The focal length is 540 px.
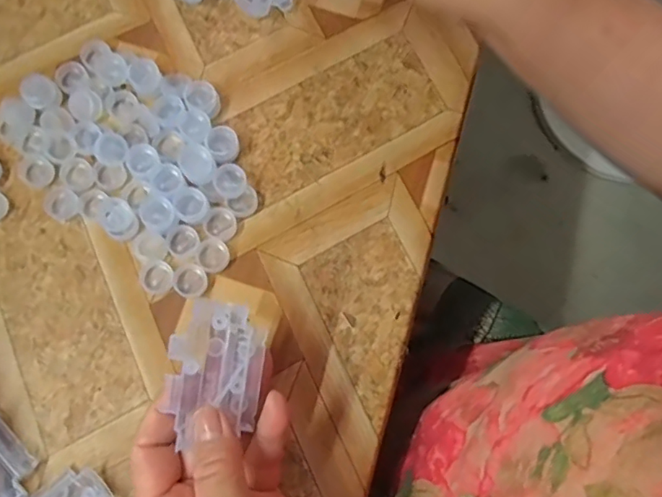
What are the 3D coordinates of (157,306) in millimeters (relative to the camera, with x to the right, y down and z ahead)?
(-107, 36, 323)

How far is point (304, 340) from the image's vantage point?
0.320 m

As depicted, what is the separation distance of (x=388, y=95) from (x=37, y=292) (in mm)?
258

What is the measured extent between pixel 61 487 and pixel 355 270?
20.9 centimetres

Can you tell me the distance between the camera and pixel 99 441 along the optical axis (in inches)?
11.59

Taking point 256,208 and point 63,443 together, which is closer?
point 63,443

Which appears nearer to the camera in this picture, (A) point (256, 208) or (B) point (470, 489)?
(B) point (470, 489)

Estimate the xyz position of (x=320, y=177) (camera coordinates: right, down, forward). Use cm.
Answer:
(-0.8, -4.4, 35.3)

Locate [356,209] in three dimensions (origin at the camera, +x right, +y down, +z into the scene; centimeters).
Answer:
(1.5, -2.4, 34.9)

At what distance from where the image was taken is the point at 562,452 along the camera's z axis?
0.253 meters

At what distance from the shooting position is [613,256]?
3.959 ft

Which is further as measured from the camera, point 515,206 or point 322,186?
point 515,206

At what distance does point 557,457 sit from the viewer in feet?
0.832

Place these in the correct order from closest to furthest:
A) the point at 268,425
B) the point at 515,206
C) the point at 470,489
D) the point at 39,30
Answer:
the point at 268,425
the point at 470,489
the point at 39,30
the point at 515,206

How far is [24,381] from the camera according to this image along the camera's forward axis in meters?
0.302

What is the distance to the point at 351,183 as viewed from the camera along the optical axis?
1.157 ft

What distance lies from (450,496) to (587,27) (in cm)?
25.9

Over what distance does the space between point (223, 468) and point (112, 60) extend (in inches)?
10.92

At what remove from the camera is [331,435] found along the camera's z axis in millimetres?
305

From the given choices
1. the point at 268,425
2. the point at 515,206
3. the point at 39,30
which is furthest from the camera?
the point at 515,206

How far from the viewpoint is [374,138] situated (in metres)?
0.364

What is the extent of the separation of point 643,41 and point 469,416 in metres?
0.222

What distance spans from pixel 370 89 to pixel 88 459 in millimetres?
291
